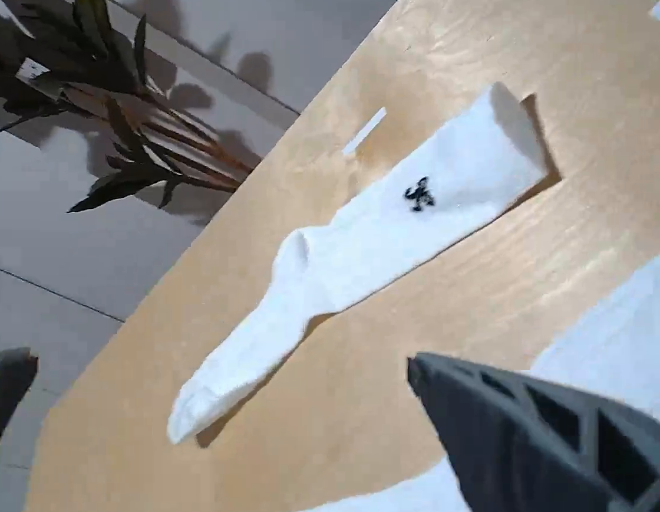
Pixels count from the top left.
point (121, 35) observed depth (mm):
1528
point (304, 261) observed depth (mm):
399
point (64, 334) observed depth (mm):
2300
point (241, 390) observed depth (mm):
378
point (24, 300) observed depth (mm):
2233
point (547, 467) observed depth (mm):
79
